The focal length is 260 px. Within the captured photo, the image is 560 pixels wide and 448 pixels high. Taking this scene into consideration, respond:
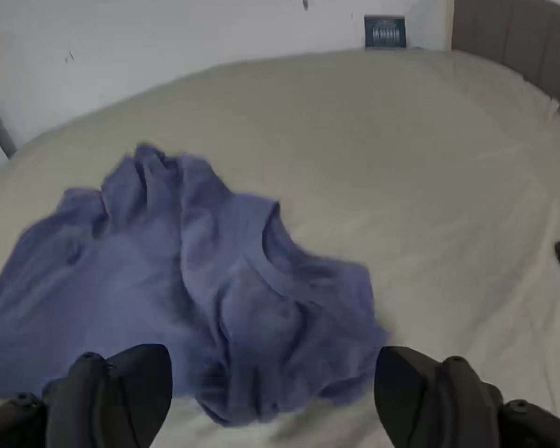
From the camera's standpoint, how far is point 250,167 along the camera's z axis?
0.356 metres

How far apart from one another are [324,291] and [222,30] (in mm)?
993

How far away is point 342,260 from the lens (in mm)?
244

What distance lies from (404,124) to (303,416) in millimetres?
418

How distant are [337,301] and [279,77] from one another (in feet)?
2.051

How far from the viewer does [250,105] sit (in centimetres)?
51.3

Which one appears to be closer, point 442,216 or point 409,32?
point 442,216

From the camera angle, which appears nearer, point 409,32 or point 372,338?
point 372,338

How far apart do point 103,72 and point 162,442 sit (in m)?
1.229

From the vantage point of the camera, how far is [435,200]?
10.76 inches

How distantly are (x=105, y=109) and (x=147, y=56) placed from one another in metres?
0.277

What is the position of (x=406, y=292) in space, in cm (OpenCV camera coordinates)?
(11.2, 6.0, 21.3)

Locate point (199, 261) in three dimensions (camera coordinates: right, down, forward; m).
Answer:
(-0.074, 0.034, 0.234)

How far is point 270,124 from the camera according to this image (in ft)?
1.428

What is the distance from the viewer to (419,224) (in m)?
0.256

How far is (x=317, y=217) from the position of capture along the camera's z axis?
0.926 ft

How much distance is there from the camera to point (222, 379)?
0.586 ft

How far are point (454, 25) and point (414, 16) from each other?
0.545ft

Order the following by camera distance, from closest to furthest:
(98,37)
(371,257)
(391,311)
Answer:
(391,311) < (371,257) < (98,37)

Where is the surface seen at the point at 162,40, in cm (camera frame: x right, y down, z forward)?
(-44.0, -69.7, 78.5)

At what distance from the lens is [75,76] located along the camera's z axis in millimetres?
802

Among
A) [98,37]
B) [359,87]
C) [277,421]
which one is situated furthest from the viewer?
[98,37]
